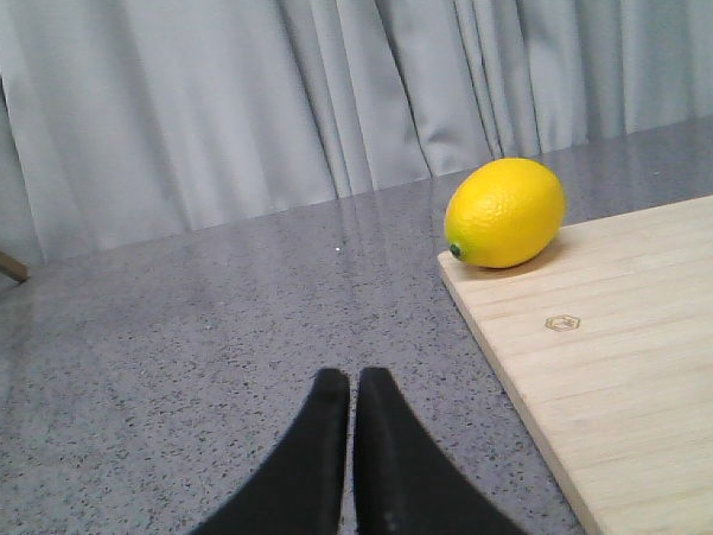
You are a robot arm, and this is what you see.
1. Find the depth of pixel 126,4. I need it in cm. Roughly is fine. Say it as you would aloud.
sixty-seven centimetres
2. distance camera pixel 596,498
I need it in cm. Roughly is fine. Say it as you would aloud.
twenty centimetres
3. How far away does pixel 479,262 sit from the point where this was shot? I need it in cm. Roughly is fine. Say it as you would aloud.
thirty-seven centimetres
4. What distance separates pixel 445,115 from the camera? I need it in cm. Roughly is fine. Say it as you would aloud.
seventy-two centimetres
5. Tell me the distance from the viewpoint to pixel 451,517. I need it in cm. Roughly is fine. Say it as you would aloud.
seven centimetres
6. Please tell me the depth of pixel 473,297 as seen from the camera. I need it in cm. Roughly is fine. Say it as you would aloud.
thirty-five centimetres
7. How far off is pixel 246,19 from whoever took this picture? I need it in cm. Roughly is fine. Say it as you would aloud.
sixty-five centimetres
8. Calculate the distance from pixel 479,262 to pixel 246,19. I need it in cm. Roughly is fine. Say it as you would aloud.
forty-five centimetres
